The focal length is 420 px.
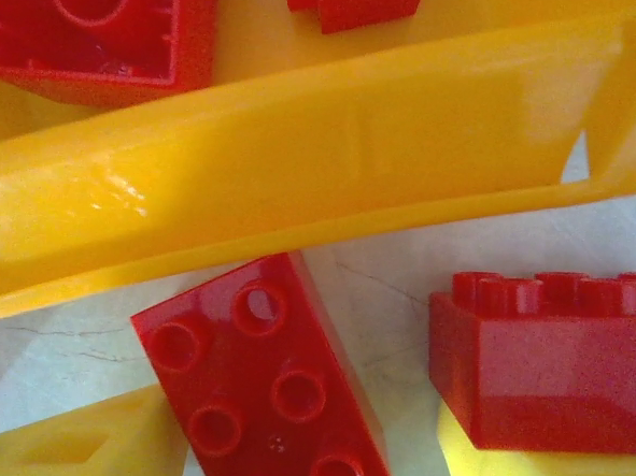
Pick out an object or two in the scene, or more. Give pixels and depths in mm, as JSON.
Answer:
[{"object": "red lego", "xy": [259, 380], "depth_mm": 73}]

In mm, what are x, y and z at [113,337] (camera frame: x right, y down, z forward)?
(-47, 23, 96)

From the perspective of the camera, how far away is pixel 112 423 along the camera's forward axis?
2.76 inches

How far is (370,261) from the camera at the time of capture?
92 millimetres

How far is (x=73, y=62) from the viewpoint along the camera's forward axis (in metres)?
0.080

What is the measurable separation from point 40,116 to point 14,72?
2.7 centimetres

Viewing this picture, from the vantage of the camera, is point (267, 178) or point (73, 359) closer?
point (267, 178)

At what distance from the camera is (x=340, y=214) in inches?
2.30

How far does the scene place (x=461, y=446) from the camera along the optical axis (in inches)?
3.21

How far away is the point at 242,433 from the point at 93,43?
78 mm

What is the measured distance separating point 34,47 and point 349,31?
59mm

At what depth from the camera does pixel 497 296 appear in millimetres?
64

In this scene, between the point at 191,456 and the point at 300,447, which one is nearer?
the point at 300,447

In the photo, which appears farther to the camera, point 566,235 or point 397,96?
point 566,235

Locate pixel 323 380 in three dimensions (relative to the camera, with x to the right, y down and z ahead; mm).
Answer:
(1, 24, 71)

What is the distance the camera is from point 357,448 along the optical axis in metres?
0.073

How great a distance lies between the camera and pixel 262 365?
0.072 meters

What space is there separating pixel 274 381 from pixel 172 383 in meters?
0.019
